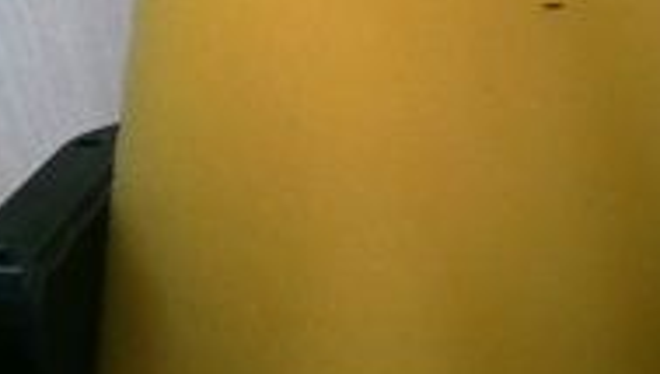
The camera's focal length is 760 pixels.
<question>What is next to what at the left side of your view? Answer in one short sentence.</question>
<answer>A black, hard-edged object is next to the big yellow object.</answer>
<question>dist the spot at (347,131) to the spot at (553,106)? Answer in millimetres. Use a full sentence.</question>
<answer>The distance of the spot at (347,131) from the spot at (553,106) is about 18 mm.</answer>
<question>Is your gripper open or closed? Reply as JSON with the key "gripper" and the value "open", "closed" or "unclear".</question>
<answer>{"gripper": "unclear"}</answer>
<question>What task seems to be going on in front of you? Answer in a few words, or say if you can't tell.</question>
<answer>Can't tell from this close-up</answer>
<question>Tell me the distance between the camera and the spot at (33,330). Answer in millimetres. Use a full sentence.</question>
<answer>The spot at (33,330) appears at a camera distance of 63 mm.</answer>
